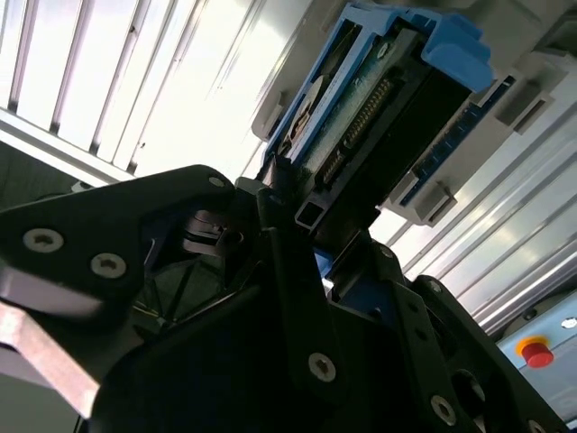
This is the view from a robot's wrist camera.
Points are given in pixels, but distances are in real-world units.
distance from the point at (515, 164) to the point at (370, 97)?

Somewhere around 0.308 m.

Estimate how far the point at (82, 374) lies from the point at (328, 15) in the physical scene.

Close to 0.298 m.

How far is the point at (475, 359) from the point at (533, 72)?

~0.292 m

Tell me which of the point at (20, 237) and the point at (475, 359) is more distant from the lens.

That would be the point at (475, 359).

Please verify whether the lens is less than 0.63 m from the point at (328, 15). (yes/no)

yes

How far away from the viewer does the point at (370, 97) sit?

Roughly 0.110 m from the viewpoint.

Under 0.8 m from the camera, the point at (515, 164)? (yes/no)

yes

